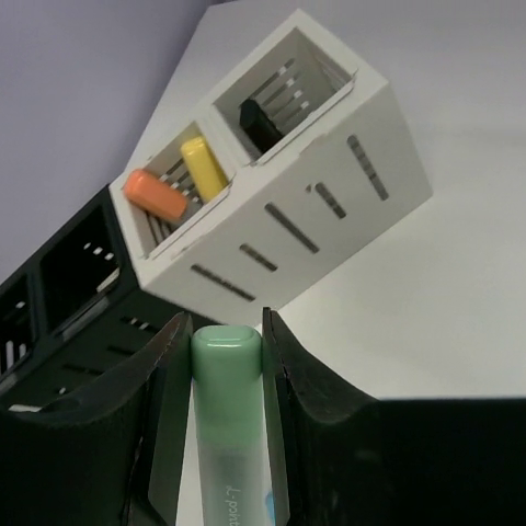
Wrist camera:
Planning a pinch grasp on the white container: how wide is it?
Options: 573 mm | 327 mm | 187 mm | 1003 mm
187 mm
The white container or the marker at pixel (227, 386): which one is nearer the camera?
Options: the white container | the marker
the marker
